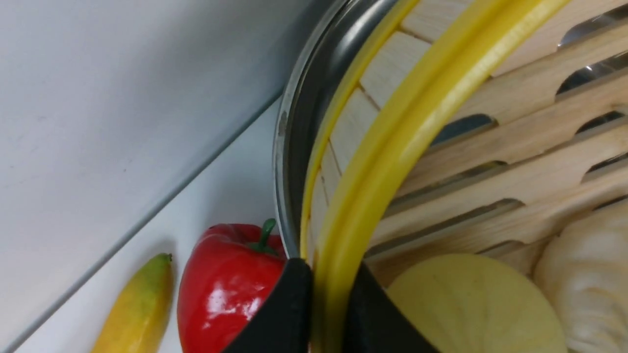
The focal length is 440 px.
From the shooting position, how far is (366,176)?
3.33 inches

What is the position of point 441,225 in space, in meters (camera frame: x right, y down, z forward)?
(0.042, 0.015, 0.150)

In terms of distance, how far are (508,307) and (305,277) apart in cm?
7.8

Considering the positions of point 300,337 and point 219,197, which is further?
point 219,197

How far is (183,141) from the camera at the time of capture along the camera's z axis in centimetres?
25.0

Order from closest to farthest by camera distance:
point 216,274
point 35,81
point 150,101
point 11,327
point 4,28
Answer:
point 4,28, point 35,81, point 150,101, point 216,274, point 11,327

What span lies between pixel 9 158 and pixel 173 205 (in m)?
0.14

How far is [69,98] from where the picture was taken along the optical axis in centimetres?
15.5

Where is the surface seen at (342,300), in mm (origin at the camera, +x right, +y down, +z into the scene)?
(6, 25, 94)

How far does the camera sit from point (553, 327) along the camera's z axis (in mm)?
145

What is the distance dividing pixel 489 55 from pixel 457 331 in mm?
96

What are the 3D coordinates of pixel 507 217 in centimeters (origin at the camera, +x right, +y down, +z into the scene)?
(6.5, 1.2, 15.1)

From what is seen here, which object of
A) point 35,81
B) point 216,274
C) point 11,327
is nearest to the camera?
point 35,81

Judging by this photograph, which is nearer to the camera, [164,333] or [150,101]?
[150,101]

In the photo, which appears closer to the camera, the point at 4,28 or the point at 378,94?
the point at 378,94

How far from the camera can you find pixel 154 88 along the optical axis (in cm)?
19.1

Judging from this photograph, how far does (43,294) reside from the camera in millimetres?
271

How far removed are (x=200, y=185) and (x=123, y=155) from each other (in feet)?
0.27

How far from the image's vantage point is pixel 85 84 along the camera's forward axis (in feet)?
0.51

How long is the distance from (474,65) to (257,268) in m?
0.17

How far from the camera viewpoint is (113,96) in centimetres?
17.4

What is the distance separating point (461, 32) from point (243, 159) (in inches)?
9.14

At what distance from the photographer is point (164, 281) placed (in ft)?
0.89
